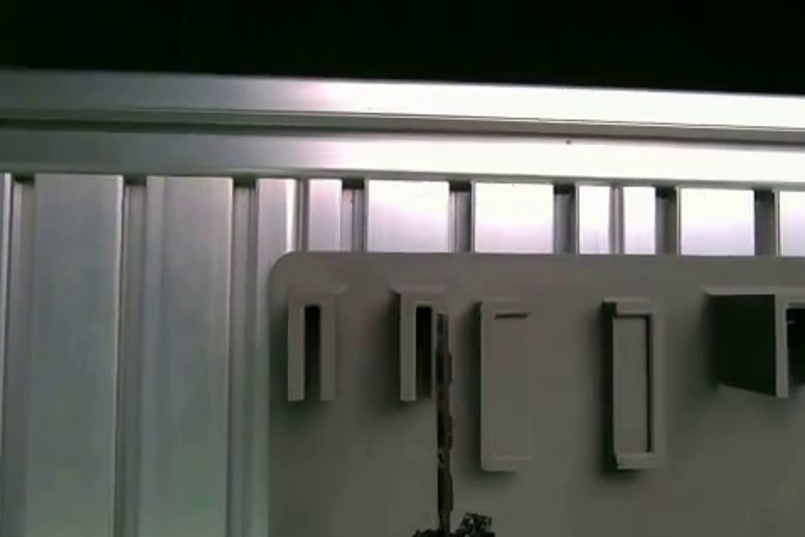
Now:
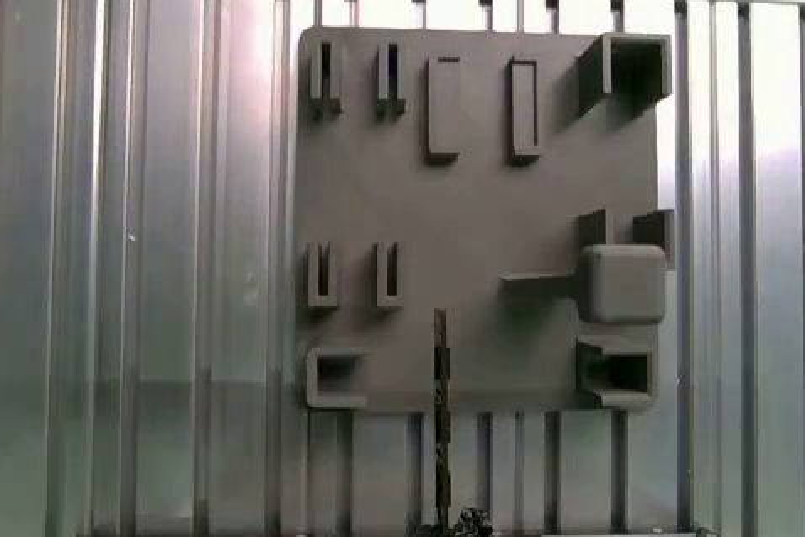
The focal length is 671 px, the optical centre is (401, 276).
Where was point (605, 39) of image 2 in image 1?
[778, 306]
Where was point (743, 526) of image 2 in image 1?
out of view
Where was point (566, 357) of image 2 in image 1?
out of view
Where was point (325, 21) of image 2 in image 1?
[313, 238]
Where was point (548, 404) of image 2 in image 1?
out of view
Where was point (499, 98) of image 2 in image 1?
[588, 363]
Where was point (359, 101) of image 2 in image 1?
[367, 373]
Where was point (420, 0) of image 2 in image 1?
[462, 198]
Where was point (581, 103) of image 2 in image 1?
[719, 373]
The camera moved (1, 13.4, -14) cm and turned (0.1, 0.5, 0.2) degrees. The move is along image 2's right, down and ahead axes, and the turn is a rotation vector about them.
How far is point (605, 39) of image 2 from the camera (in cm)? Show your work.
In image 1: (778, 306)
Lens distortion: small
Corrected for the turn = (778, 306) rotated by (-0.1, -0.5, -0.2) degrees = (770, 306)
Shift in y = 306 - 39 = 267 px
Pixels from centre = 306 - 276 = 30 px
Depth = (focal length * move down - pixels from centre * move ahead) / shift = (671 * 13.4 - 30 * (-14)) / 267 = (8991.4 - (-420)) / 267 = 9411.4 / 267 = 35.2 cm
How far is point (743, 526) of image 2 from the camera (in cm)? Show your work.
In image 1: out of view, so can't triangulate
Estimated depth ~ 39.2 cm
